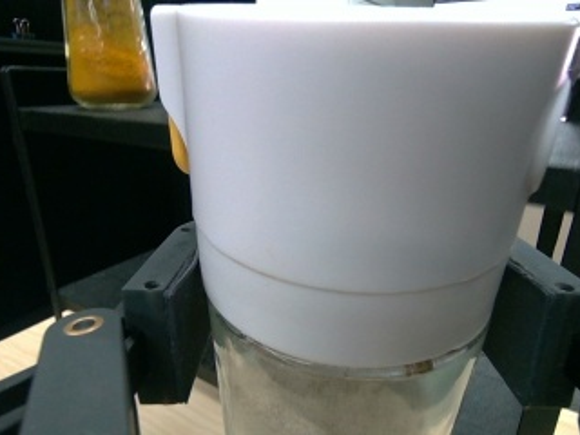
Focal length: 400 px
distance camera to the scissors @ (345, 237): scissors not visible
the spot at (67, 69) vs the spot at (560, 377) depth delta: 8.4in
